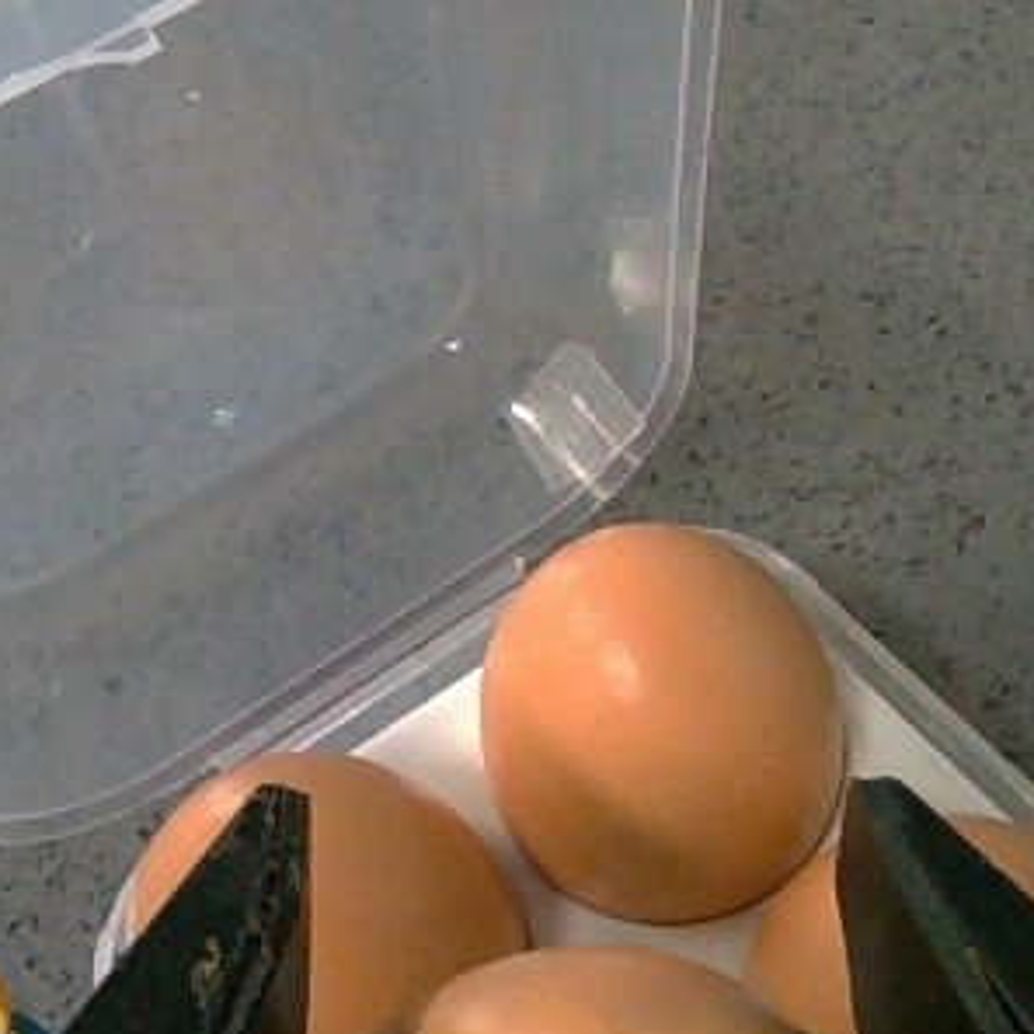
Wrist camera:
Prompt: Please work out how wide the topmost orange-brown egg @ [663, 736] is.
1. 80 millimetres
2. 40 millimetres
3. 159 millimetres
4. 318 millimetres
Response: 2

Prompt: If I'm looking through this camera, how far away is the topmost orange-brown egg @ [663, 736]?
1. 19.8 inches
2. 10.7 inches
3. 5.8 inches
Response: 3

